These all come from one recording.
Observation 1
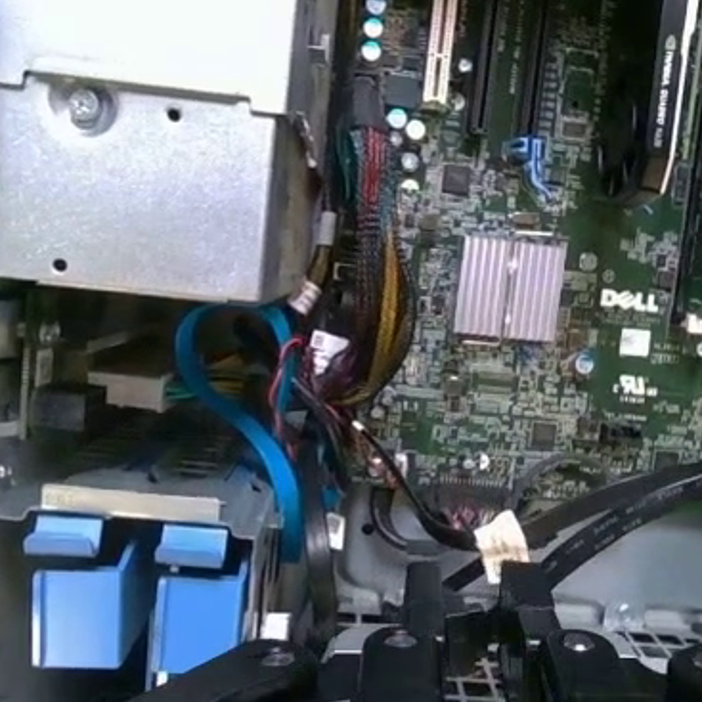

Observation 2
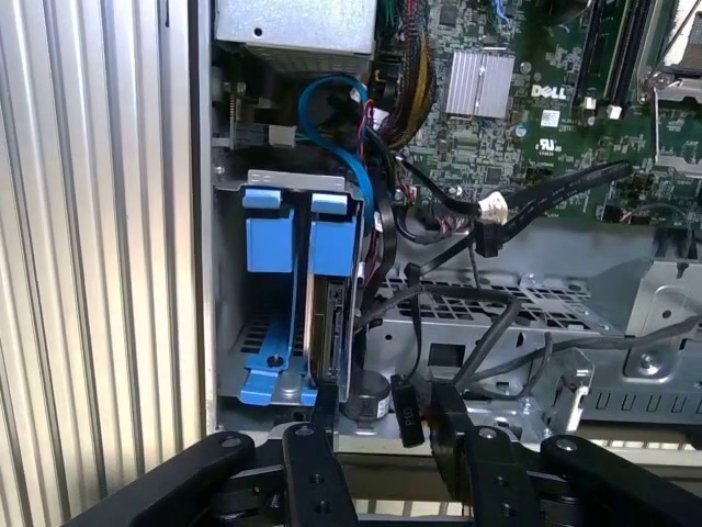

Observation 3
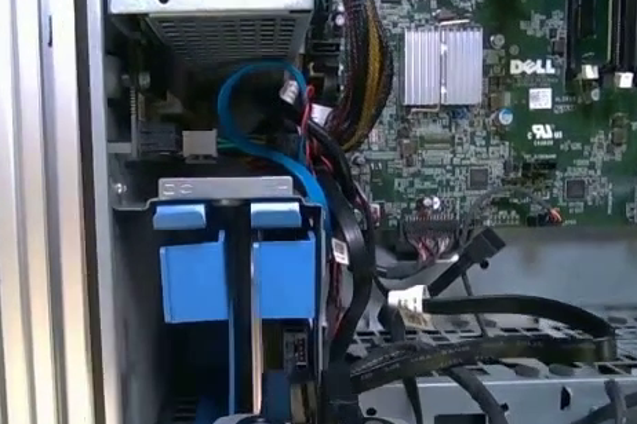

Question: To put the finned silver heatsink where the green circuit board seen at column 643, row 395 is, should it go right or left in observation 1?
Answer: right

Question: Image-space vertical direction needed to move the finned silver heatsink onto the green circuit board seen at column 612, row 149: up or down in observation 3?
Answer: down

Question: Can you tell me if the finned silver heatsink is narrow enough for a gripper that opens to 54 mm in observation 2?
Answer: Yes.

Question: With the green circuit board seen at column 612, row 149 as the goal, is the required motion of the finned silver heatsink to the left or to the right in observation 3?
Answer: right

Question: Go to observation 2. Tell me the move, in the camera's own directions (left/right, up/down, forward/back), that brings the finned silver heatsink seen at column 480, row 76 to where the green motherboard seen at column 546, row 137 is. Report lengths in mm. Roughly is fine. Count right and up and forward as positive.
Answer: [56, -37, 20]

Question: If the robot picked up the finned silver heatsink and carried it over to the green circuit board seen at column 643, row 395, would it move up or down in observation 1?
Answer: down

